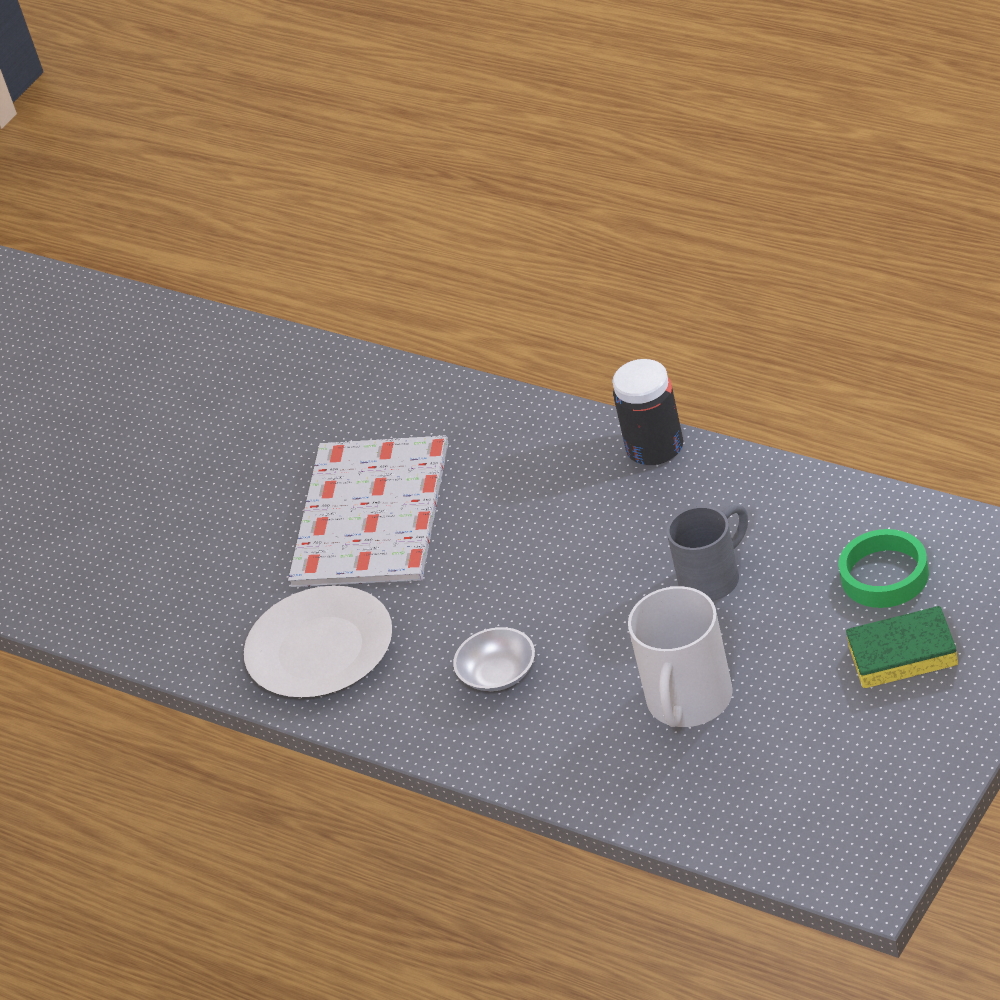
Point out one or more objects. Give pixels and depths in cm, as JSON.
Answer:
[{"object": "bowl", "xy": [494, 659], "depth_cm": 341.7}, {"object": "sponge", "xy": [902, 647], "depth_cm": 328.5}]

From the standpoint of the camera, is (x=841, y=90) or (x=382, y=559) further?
(x=841, y=90)

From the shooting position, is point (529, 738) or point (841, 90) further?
point (841, 90)

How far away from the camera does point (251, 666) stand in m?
3.465

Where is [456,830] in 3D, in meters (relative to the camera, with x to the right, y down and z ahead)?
(-0.057, 0.436, 4.239)

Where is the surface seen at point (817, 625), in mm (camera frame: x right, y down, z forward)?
(333, 131, 3366)

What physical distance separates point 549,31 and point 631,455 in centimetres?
205.8

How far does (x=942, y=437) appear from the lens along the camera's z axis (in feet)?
15.079

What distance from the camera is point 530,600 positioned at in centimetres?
347.6

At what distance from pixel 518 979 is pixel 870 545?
91.2 centimetres

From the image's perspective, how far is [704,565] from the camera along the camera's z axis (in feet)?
11.106

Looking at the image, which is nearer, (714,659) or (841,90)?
(714,659)

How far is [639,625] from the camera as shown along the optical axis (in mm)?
3290

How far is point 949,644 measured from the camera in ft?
10.746

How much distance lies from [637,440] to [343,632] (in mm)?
391

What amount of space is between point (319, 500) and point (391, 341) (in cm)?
137.2

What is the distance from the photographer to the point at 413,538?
140.37 inches

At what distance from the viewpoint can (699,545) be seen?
3.452 meters
